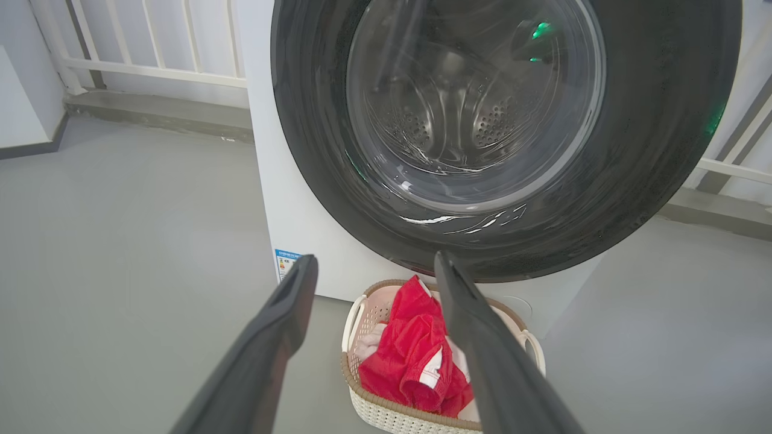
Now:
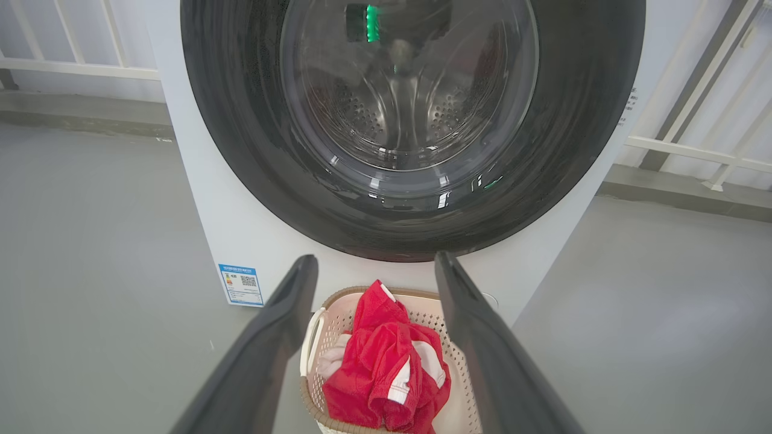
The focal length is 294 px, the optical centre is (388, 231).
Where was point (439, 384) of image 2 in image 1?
[467, 380]
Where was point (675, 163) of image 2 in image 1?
[736, 186]
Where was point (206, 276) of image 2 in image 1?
[259, 262]
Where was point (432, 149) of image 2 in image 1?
[475, 158]
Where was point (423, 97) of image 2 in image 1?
[470, 108]
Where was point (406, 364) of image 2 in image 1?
[439, 352]
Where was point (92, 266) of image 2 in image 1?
[164, 244]
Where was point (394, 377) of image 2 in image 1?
[426, 362]
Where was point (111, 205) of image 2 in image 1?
[182, 193]
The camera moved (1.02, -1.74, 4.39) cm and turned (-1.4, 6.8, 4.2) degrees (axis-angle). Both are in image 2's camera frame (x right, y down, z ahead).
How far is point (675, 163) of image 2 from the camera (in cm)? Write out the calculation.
Same point in image 1: (736, 186)
Lens distortion: too large to triangulate
Estimated depth ~ 151.5 cm
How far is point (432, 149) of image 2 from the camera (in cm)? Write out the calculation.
Same point in image 1: (475, 158)
Lens distortion: small
With the camera's turn undone = (475, 158) rotated by (1.4, -6.8, -4.2) degrees = (433, 148)
Shift in x = 433 - 432 = 1 px, too small to triangulate
Estimated depth ~ 43.5 cm
